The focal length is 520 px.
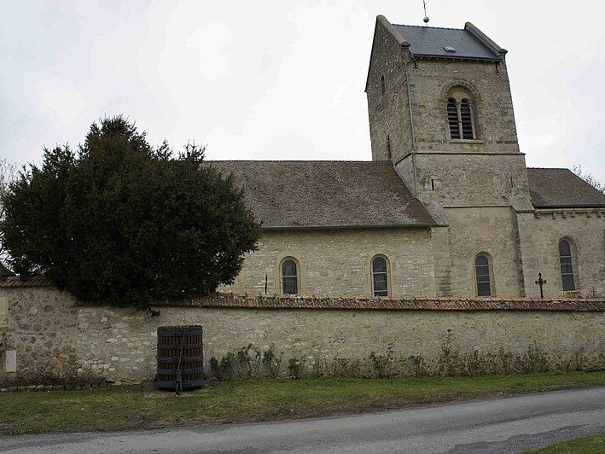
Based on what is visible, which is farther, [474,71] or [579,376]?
[474,71]

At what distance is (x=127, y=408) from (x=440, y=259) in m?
15.9

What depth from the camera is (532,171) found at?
29.0 metres

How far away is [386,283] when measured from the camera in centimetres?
2201

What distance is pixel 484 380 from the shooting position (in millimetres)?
13394

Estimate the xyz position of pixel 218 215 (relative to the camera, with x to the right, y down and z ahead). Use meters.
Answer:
(-2.10, -0.29, 13.05)

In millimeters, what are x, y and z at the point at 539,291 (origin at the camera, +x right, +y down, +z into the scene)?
(10957, 2977, 24098)

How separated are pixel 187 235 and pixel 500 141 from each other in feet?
62.3

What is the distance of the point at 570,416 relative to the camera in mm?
9513

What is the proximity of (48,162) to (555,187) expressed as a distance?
24188mm

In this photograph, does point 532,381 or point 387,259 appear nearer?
point 532,381

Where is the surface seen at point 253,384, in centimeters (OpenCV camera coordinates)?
(-118, 374, 1235)

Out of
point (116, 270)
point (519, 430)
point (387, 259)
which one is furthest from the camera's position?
point (387, 259)

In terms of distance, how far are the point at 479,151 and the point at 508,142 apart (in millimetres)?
1708

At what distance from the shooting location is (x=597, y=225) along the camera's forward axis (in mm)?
25326

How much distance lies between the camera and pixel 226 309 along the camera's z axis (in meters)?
13.4

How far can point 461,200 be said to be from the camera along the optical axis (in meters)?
24.4

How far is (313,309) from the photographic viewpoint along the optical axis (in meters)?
13.7

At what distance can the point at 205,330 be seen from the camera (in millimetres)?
13169

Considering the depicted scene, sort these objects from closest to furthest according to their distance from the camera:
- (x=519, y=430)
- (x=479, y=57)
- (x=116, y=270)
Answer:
1. (x=519, y=430)
2. (x=116, y=270)
3. (x=479, y=57)

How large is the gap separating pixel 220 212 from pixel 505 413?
305 inches

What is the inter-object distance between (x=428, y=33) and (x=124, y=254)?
2286 centimetres

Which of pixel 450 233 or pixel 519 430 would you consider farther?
pixel 450 233
